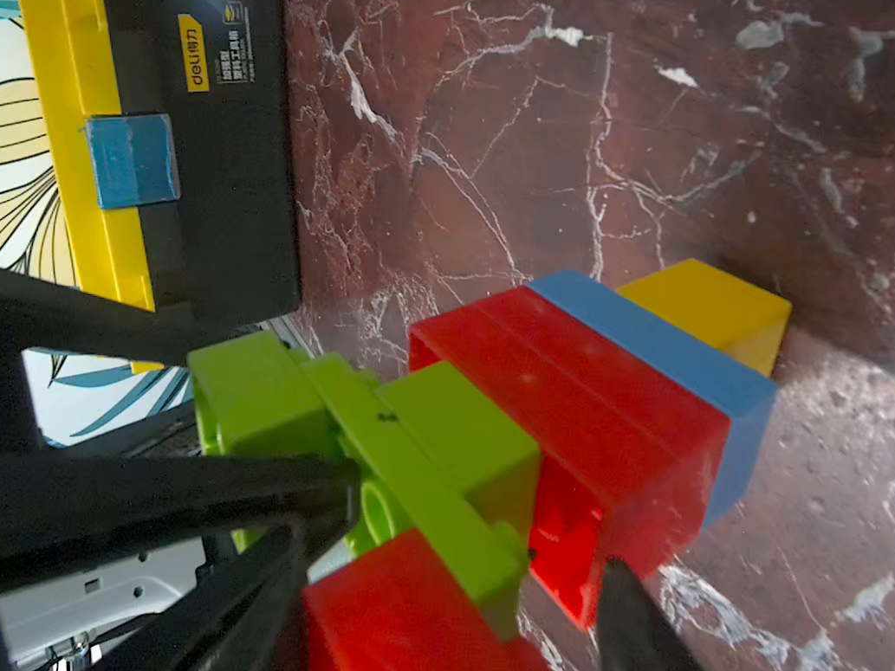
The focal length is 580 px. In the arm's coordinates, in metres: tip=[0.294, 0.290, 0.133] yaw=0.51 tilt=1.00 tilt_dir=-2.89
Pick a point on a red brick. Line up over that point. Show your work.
Red brick: at (424, 642)
Spot straight below the gripper: (571, 525)
Offset right in the image: about 0.011 m (measured parallel to the ground, though from here the point appears left of the landing spot)
Offset up in the image: about 0.006 m (measured parallel to the ground, though from here the point appears below the landing spot)
Image right, in the arm's axes = (cos(yaw), sin(yaw)) = (cos(0.51), sin(0.51)) = (0.873, 0.488)
Image up, in the arm's axes = (-sin(yaw), cos(yaw)) = (-0.488, 0.873)
Move = offset right * image right + offset up * image up = 0.011 * (0.873, 0.488) + 0.006 * (-0.488, 0.873) = (0.007, 0.011) m
Goal = tip + move = (0.294, 0.290) + (0.007, 0.011) = (0.301, 0.301) m
Distance to move = sqrt(0.007^2 + 0.011^2) = 0.013 m
Already lined up (within 0.02 m)? 0.013 < 0.02, so yes
